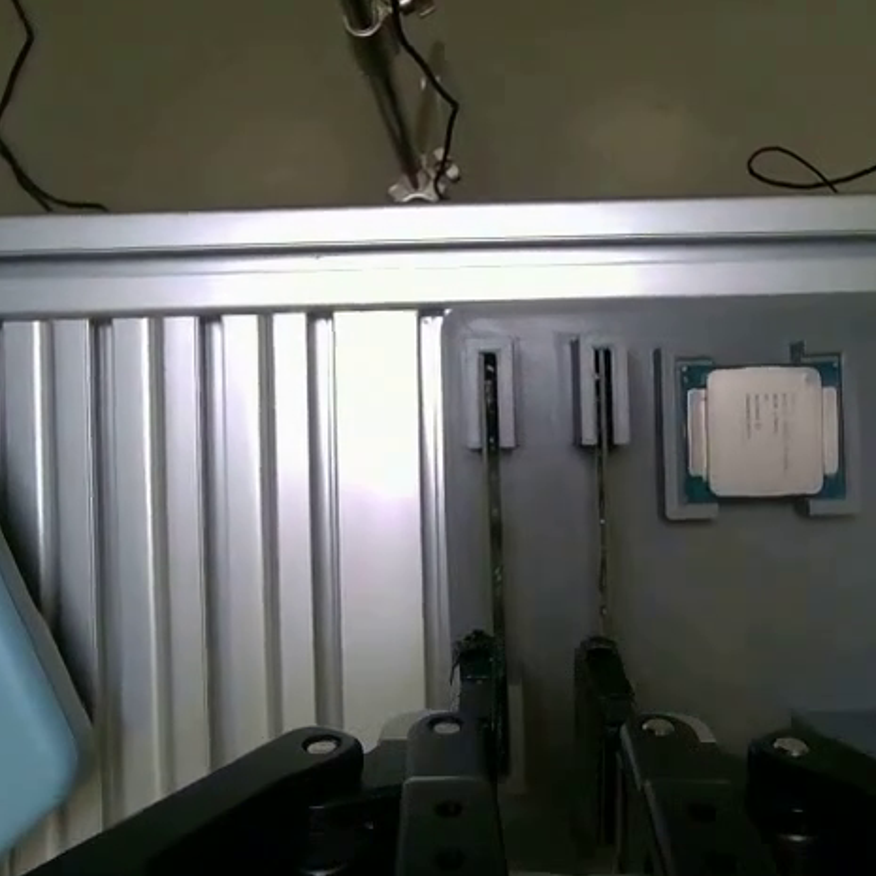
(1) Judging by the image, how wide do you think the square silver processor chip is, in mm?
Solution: About 49 mm
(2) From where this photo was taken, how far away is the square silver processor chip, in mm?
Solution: About 239 mm
